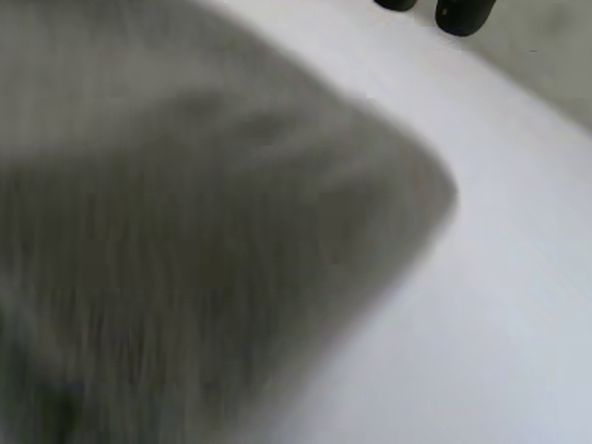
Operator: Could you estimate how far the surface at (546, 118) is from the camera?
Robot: 61.4 centimeters
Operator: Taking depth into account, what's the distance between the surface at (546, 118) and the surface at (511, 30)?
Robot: 10.1 centimeters
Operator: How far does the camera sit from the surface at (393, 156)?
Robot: 47.0 centimeters
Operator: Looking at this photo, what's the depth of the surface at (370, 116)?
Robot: 49.4 centimeters
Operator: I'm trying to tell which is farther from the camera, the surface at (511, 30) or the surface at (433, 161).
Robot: the surface at (511, 30)
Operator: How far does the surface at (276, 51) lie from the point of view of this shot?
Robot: 50.5 centimeters
